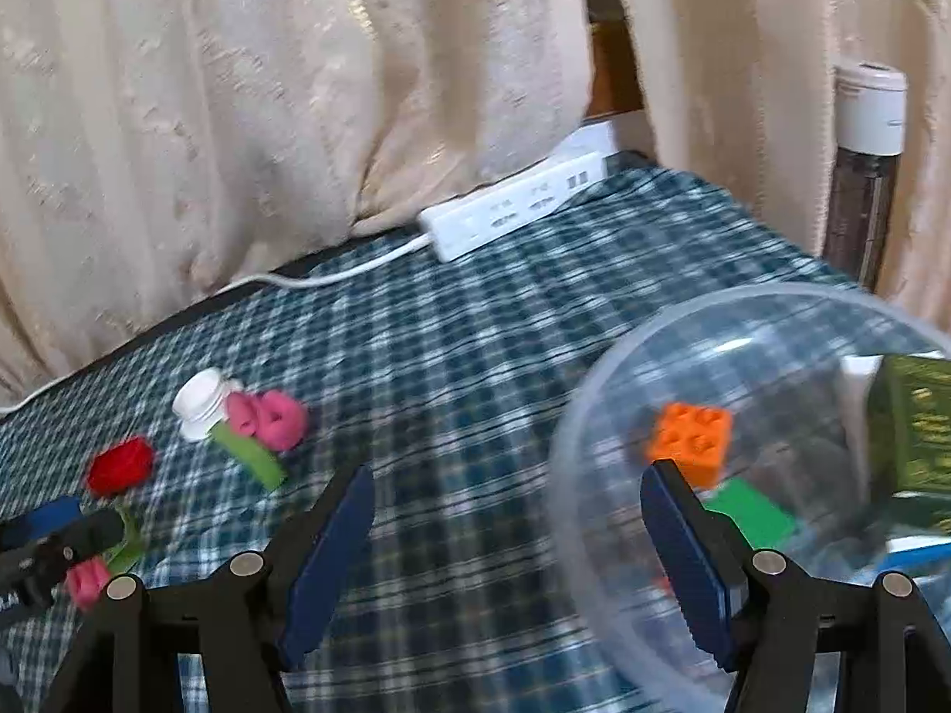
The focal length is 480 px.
(1) Suppose each object is pasted where the other one was. Is the orange brick at (690, 434) now to the right or left of the white power strip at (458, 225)?
Solution: Left
(2) If x increases rightward in the image, is the image x of the white power strip minus the image x of the green block at (767, 528) positive or negative?
Solution: Negative
(3) With equal real widths, which would appear narrower in the image: the green block at (767, 528) or the white power strip?
Solution: The white power strip
(4) If y counts upward from the bottom of the image, does max(y of the white power strip, y of the green block at (767, 528)) equal the y of the white power strip?
Solution: Yes
